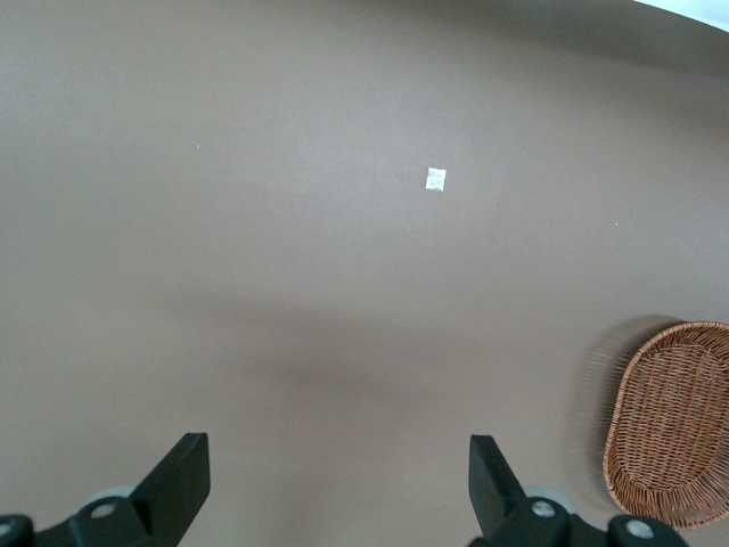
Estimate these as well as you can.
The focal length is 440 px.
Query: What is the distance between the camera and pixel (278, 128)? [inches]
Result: 22.3 in
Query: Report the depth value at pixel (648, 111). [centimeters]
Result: 58.4 cm
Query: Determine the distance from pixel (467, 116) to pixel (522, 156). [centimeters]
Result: 9.0 cm
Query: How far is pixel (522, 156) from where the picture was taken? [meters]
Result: 0.583 m
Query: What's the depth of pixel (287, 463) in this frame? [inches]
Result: 24.8 in
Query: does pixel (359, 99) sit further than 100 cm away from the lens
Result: no
